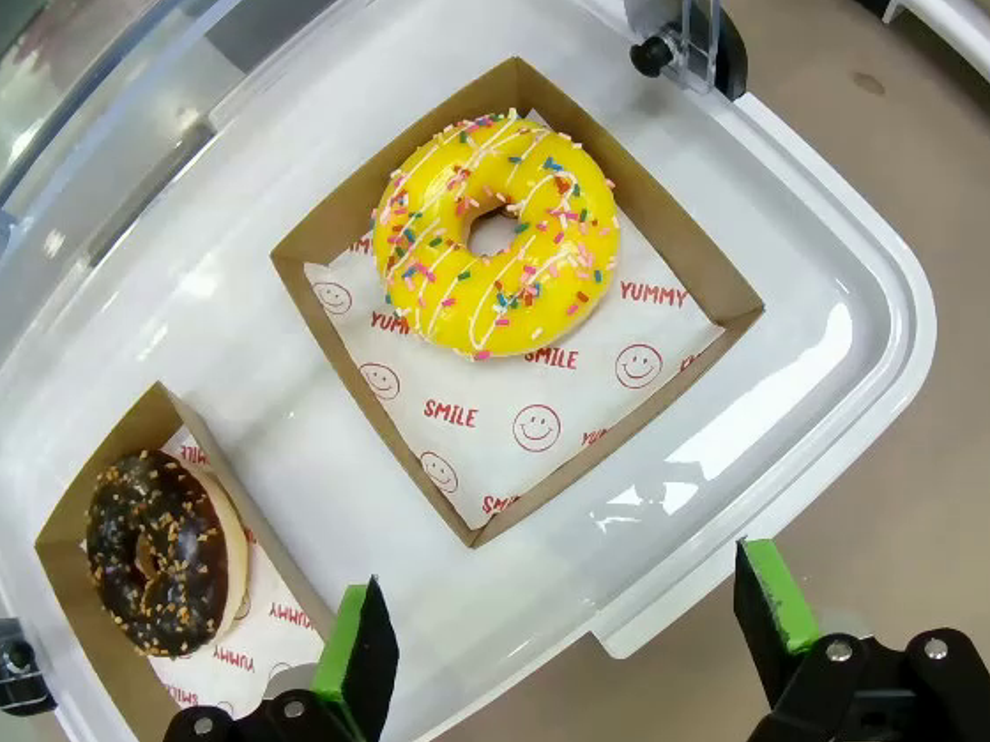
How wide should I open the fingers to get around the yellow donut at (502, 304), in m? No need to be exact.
0.09 m
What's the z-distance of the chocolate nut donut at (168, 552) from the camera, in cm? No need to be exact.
22 cm
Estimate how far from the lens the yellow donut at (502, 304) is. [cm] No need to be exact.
22 cm
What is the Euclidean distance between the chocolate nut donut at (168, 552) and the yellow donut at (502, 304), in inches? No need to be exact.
7 in
